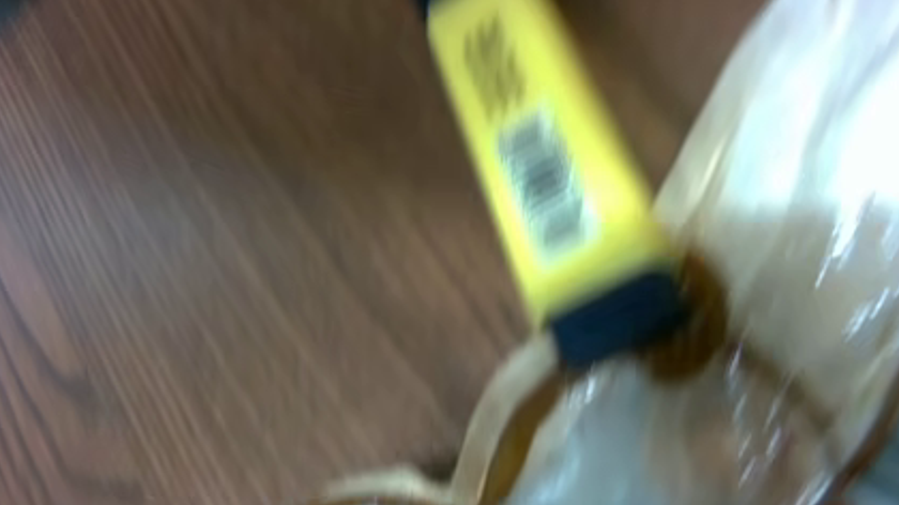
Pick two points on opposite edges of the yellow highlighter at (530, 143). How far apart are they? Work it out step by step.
Real span ≈ 2.5 cm
Edges: (476, 165), (606, 115)
Apparent span = sqrt((606 - 476)^2 + (165 - 115)^2) = 139 px
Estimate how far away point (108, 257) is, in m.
0.205
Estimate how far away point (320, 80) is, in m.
0.180
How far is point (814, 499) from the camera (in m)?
0.097
